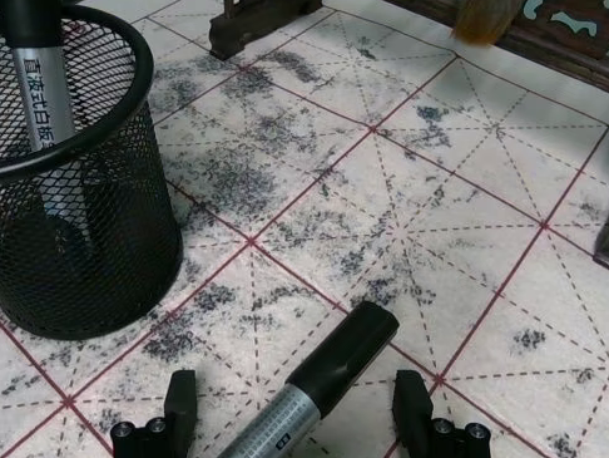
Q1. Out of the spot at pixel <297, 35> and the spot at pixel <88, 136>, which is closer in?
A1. the spot at pixel <88, 136>

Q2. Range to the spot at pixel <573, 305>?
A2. 21.8 cm

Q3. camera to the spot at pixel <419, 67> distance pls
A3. 32.1 cm

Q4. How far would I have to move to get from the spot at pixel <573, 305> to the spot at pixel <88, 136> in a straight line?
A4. 20.3 cm

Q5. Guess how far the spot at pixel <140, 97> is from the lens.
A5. 14.4 cm

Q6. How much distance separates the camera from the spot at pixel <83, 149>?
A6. 13.0 cm

